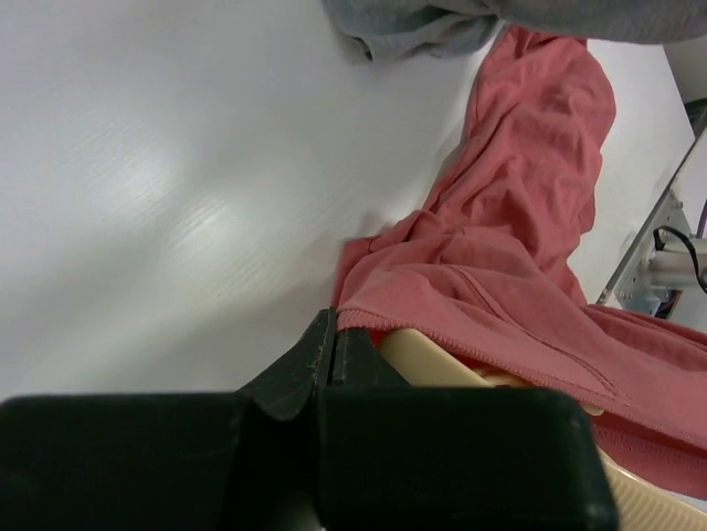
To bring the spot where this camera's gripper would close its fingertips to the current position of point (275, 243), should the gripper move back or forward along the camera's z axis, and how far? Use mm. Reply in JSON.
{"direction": "forward", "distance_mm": 173}

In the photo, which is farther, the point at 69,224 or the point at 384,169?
the point at 384,169

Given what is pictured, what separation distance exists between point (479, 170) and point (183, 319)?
0.268 metres

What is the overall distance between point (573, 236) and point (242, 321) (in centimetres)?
31.1

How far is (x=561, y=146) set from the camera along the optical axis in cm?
39.6

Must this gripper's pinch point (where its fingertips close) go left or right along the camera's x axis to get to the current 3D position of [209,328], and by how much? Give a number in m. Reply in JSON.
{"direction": "left", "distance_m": 0.096}

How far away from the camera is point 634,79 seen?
575mm

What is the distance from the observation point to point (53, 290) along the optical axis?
0.254m

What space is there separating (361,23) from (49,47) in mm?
217

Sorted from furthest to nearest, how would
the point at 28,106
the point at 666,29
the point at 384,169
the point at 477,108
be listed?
the point at 477,108 > the point at 384,169 > the point at 666,29 > the point at 28,106

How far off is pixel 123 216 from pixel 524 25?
365 millimetres

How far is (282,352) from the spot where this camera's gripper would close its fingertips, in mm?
188

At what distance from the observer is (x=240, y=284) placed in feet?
1.013

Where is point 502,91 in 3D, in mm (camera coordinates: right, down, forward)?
(141, -170, 419)

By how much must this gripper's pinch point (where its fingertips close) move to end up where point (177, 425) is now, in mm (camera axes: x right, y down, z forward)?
(-7, -6, -117)

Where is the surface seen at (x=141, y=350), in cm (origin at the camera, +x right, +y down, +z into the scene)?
(-13.9, 5.4, 27.7)

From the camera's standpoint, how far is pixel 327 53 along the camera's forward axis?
1.128ft

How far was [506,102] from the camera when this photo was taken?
413 mm

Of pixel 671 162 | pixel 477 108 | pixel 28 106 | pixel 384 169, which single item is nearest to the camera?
pixel 28 106

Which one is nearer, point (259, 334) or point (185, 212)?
point (185, 212)

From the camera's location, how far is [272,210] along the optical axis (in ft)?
1.053

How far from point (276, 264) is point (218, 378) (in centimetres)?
9.0

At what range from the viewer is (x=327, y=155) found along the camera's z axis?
34.4 centimetres

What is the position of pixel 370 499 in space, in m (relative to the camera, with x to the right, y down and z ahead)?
(0.001, 0.016, 0.029)

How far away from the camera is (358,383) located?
8.4 centimetres

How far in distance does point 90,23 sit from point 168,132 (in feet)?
0.246

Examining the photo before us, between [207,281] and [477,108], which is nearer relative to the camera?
[207,281]
